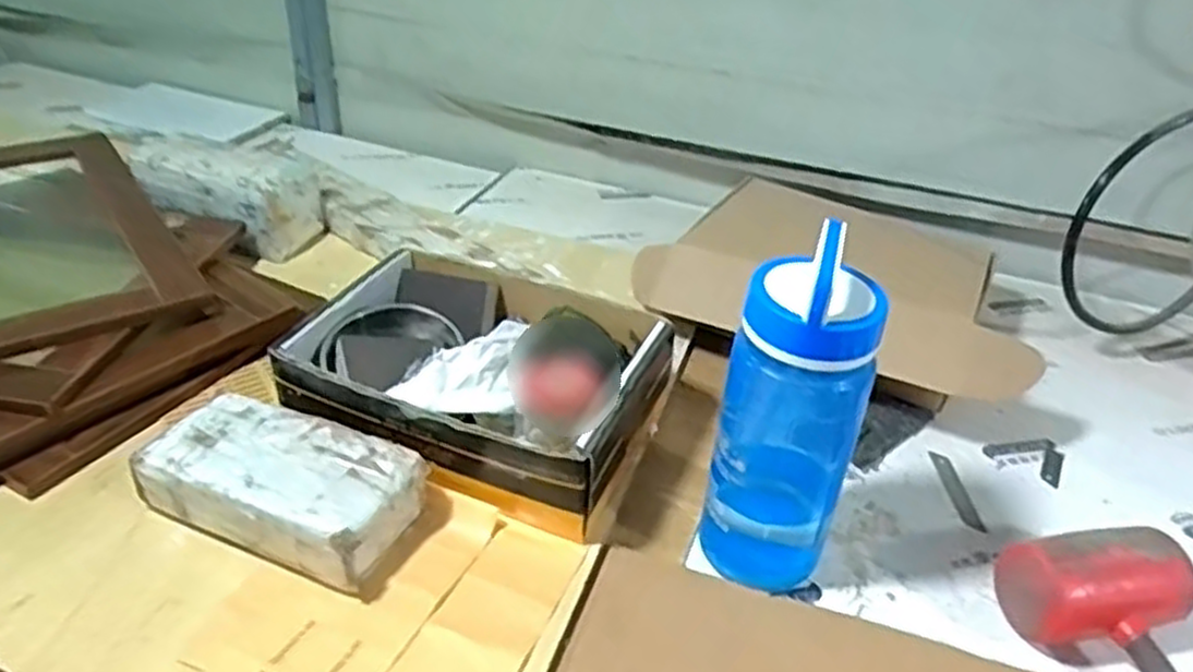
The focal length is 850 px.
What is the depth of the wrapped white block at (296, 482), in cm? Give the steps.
Opposite edges: (165, 429), (404, 533)
Physical size ≈ 21.0 cm
Apparent size = √((404 − 165)² + (533 − 429)²) = 261 px
Depth = focal length × physical size ÷ apparent size = 850 × 21.0 ÷ 261 = 68.4 cm
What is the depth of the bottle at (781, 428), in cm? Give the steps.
Opposite edges: (839, 219), (746, 586)
Physical size ≈ 28.1 cm
Apparent size = √((839 − 746)² + (586 − 219)²) = 379 px
Depth = focal length × physical size ÷ apparent size = 850 × 28.1 ÷ 379 = 63.0 cm
